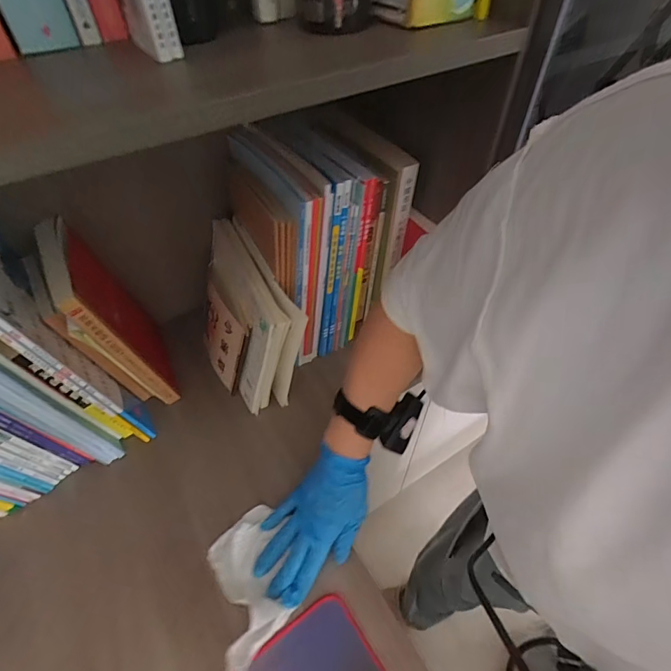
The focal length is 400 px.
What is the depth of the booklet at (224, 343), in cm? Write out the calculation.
Edges: (210, 277), (232, 393)
Actual size ≈ 17.7 cm
Size in pixels = √((232 − 210)² + (393 − 277)²) = 118 px
Distance from the camera = focal length × actual size / size in pixels = 400 × 17.7 / 118 = 60.0 cm
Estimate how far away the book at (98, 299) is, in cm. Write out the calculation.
Edges: (34, 231), (180, 398)
Actual size ≈ 30.4 cm
Size in pixels = √((180 − 34)² + (398 − 231)²) = 222 px
Distance from the camera = focal length × actual size / size in pixels = 400 × 30.4 / 222 = 54.8 cm
